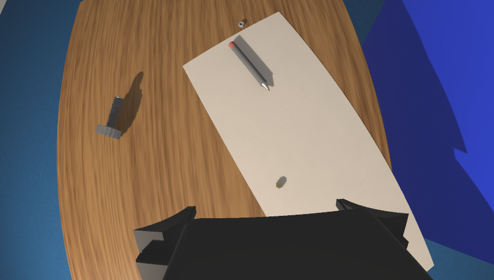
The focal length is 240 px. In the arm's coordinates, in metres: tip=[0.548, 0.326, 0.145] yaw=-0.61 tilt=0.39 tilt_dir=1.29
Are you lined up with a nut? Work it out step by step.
Nut: at (279, 187)
Going straight down, the gripper lands at: (276, 189)
Error right in the picture: about 0.005 m
Error up in the picture: about 0.002 m
Picture right, in the arm's axes = (cos(yaw), sin(yaw)) = (cos(-0.61), sin(-0.61)) = (0.820, -0.573)
Picture up, in the arm's axes = (-sin(yaw), cos(yaw)) = (0.573, 0.820)
Move = error right * picture right + error up * picture up = 0.005 * (0.820, -0.573) + 0.002 * (0.573, 0.820) = (0.005, -0.001) m
Target = tip + move = (0.548, 0.326) + (0.005, -0.001) = (0.553, 0.325) m
Distance to move = sqrt(0.005^2 + (-0.001)^2) = 0.005 m
Lined up (within 0.02 m)? 0.005 < 0.02, so yes
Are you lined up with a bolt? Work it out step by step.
Bolt: at (112, 120)
Going straight down, the gripper lands at: (276, 189)
Error right in the picture: about -0.278 m
Error up in the picture: about 0.123 m
Picture right, in the arm's axes = (cos(yaw), sin(yaw)) = (cos(-0.61), sin(-0.61)) = (0.820, -0.573)
Picture up, in the arm's axes = (-sin(yaw), cos(yaw)) = (0.573, 0.820)
Move = error right * picture right + error up * picture up = -0.278 * (0.820, -0.573) + 0.123 * (0.573, 0.820) = (-0.157, 0.260) m
Target = tip + move = (0.548, 0.326) + (-0.157, 0.260) = (0.391, 0.586) m
Distance to move = sqrt((-0.157)^2 + 0.260^2) = 0.304 m
Lined up (within 0.02 m)? 0.304 >= 0.02, so no
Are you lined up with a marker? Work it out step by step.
Marker: at (249, 65)
Going straight down, the gripper lands at: (276, 189)
Error right in the picture: about -0.031 m
Error up in the picture: about 0.197 m
Picture right, in the arm's axes = (cos(yaw), sin(yaw)) = (cos(-0.61), sin(-0.61)) = (0.820, -0.573)
Picture up, in the arm's axes = (-sin(yaw), cos(yaw)) = (0.573, 0.820)
Move = error right * picture right + error up * picture up = -0.031 * (0.820, -0.573) + 0.197 * (0.573, 0.820) = (0.087, 0.179) m
Target = tip + move = (0.548, 0.326) + (0.087, 0.179) = (0.635, 0.505) m
Distance to move = sqrt(0.087^2 + 0.179^2) = 0.199 m
Lined up (within 0.02 m)? 0.199 >= 0.02, so no
